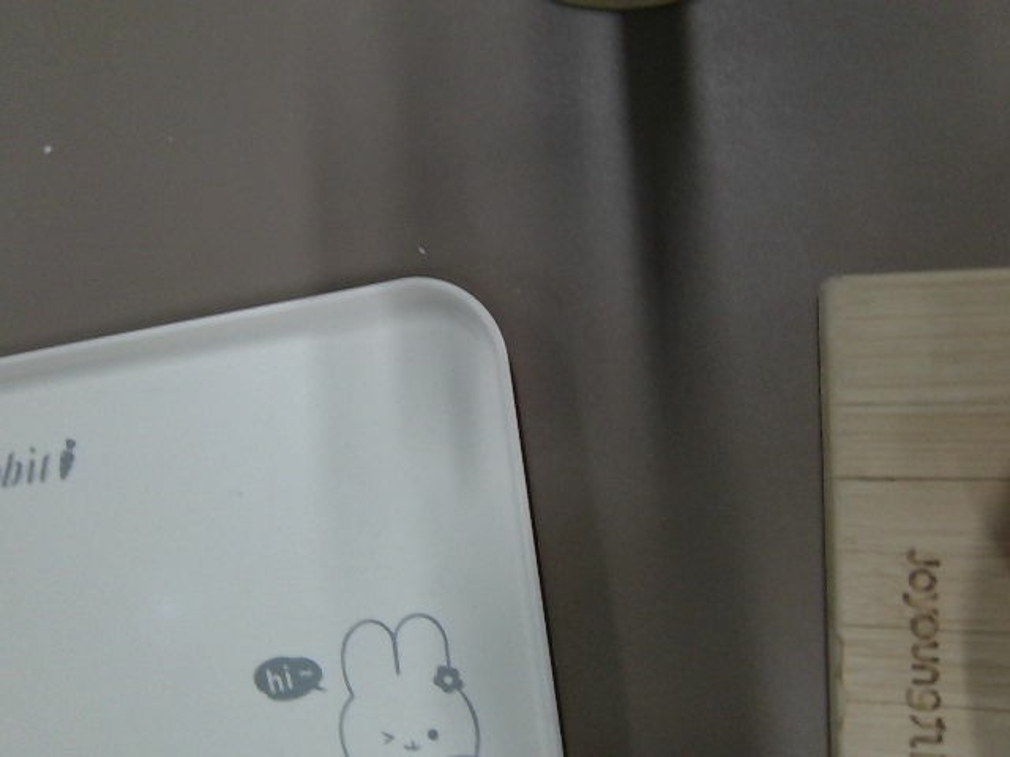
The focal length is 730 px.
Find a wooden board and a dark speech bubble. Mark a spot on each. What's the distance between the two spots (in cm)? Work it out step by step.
Wooden board: pixel (917, 343), depth ≈ 22.0 cm
Dark speech bubble: pixel (286, 678), depth ≈ 27.6 cm
Difference in the image plane ≈ 24.2 cm
Depth difference = 27.6 − 22.0 = 5.6 cm
Distance = √(difference in the image plane² + depth difference²) = √(24.2² + 5.6²) = 24.8 cm
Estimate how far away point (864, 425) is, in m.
0.222
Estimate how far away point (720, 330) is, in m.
0.249
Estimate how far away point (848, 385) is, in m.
0.224
